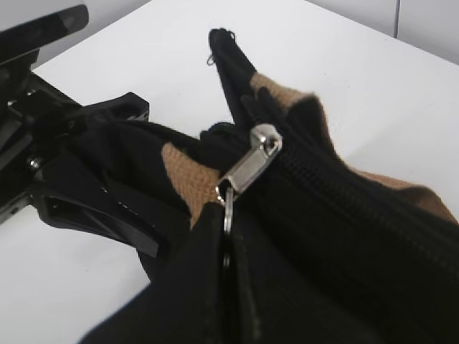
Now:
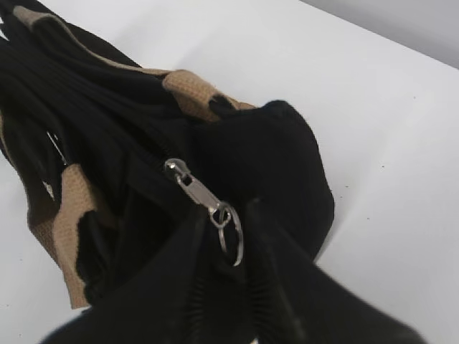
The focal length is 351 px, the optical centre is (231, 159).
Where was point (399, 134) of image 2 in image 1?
out of view
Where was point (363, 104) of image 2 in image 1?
out of view
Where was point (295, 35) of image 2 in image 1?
out of view
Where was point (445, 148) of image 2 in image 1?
out of view
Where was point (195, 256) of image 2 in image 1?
on the gripper
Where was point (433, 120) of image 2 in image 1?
out of view
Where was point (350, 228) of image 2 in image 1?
out of view
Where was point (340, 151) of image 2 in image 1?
out of view
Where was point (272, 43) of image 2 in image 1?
out of view
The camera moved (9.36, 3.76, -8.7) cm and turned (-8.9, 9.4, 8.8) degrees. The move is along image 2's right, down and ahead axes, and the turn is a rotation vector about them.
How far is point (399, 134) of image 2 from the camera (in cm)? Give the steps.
Match in image 1: out of view, so can't triangulate
Depth ≈ 31.3 cm
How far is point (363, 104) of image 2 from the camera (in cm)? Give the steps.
Match in image 1: out of view, so can't triangulate
Depth ≈ 33.1 cm
